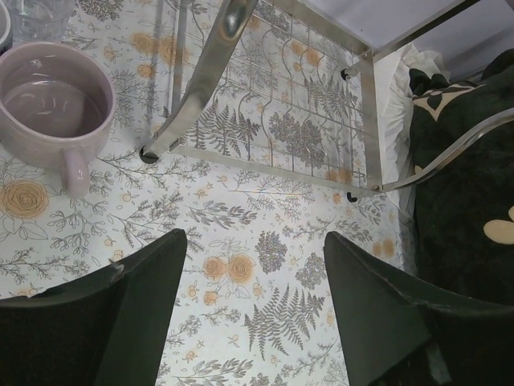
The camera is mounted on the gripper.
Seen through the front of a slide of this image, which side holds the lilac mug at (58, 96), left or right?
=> left
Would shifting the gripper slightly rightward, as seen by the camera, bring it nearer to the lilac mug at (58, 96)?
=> no
